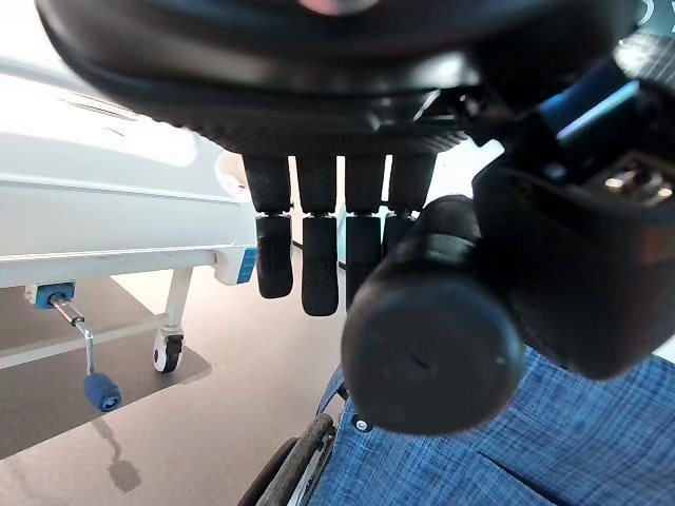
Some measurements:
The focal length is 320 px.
The estimated depth of point 343,42 from the camera is 4.5 centimeters.
The z-distance from the camera to point 456,429 is 4.7 centimeters.
From where the picture was taken, point 641,205 is about 4.0 centimeters away.
